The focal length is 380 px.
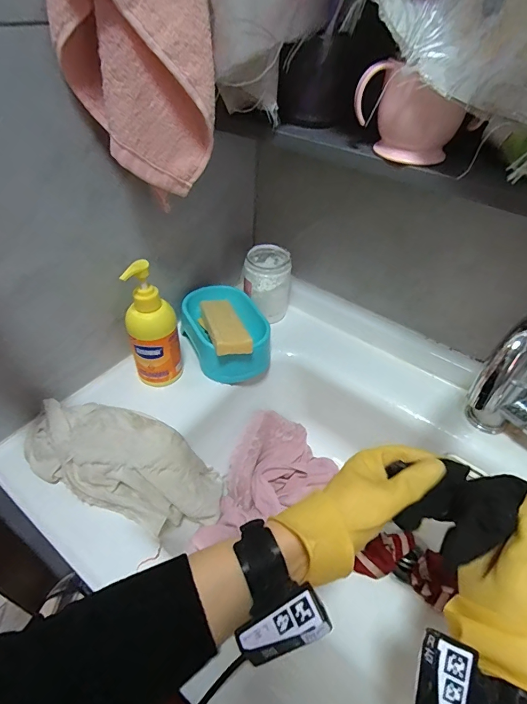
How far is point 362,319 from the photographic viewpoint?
60.8 centimetres

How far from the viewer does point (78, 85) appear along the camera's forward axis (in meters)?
0.330

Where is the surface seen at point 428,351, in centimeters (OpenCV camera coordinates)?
(24.2, 0.0, 56.6)

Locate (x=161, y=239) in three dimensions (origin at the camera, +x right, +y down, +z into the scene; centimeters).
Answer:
(-13.9, -15.2, 52.1)

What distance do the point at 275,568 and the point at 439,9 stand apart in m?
0.459

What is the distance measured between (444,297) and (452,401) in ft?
0.485

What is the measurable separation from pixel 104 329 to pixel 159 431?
0.163 metres

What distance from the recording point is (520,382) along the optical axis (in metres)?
0.451

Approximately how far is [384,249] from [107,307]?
15.77 inches

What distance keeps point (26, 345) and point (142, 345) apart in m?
0.125

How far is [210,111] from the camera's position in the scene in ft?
1.155

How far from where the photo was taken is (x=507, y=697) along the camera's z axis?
263 millimetres

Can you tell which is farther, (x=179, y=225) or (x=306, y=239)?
(x=306, y=239)

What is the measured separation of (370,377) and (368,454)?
0.752 ft

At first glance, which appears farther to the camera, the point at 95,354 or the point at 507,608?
the point at 95,354

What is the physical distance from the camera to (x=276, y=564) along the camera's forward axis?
1.041 feet

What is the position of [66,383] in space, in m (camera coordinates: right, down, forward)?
(-0.253, 0.040, 0.493)

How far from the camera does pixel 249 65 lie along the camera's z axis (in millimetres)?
350

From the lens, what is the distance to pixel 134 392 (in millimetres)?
523

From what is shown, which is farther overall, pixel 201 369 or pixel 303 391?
pixel 303 391

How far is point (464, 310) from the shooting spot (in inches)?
21.25

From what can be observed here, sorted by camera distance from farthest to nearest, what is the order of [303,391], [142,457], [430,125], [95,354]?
[303,391] → [95,354] → [142,457] → [430,125]

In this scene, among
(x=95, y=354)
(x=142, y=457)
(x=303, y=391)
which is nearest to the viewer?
(x=142, y=457)
